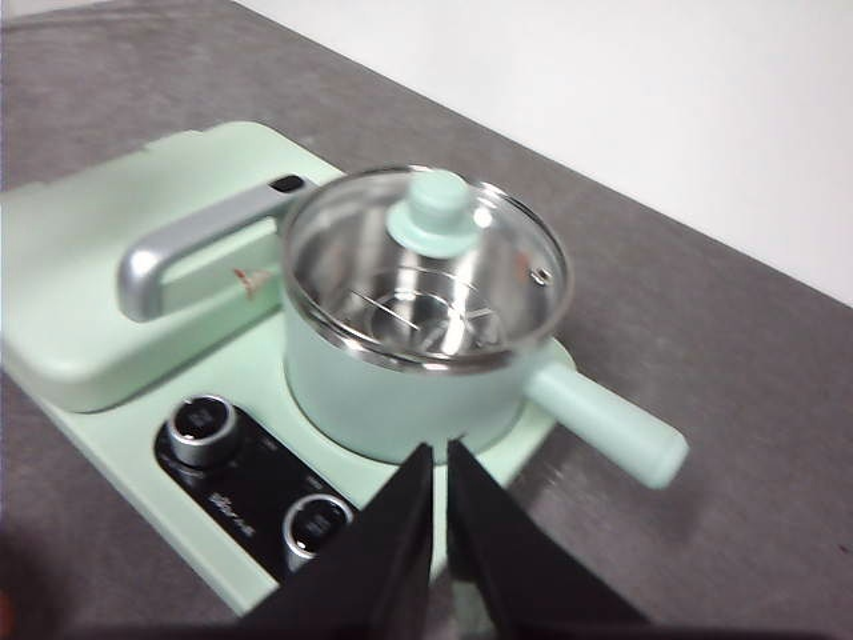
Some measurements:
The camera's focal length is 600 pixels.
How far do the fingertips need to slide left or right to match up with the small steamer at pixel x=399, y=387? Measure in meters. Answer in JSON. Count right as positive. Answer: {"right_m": -0.019}
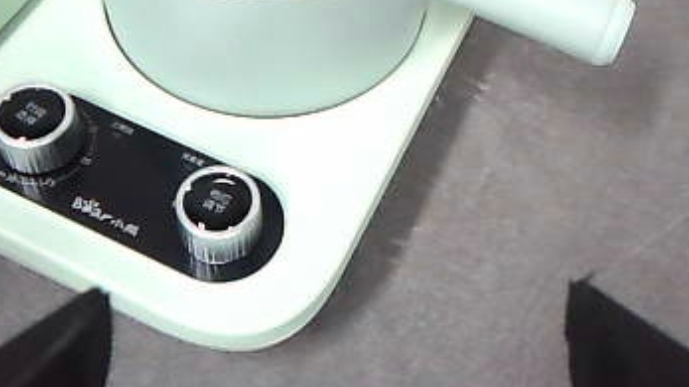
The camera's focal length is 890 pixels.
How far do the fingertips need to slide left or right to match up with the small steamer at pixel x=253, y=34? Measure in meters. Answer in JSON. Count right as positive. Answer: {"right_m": -0.033}
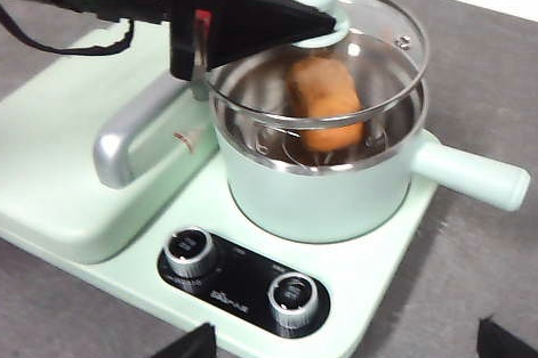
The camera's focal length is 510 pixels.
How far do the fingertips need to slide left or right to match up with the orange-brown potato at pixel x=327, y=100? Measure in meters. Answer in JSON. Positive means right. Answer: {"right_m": -0.014}
